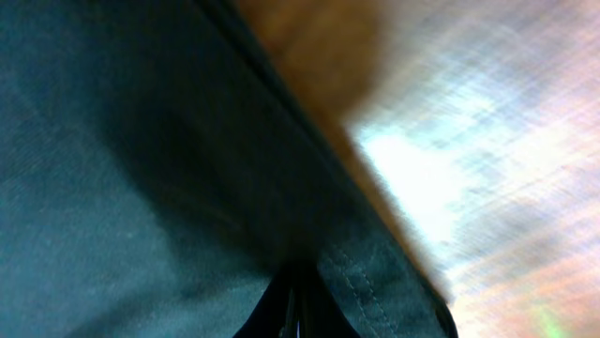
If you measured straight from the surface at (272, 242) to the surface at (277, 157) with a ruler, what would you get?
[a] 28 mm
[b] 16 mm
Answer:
[a] 28 mm
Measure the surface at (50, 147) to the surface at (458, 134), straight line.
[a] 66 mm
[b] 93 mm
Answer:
[b] 93 mm
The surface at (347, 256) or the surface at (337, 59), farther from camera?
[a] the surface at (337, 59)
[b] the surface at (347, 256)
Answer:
[b] the surface at (347, 256)
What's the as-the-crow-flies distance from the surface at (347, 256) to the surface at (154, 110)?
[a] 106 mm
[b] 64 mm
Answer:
[b] 64 mm
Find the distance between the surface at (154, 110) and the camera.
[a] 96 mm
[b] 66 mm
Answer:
[b] 66 mm
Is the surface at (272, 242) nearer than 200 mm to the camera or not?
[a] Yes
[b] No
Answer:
[a] Yes
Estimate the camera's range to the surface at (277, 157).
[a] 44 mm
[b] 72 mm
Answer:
[b] 72 mm
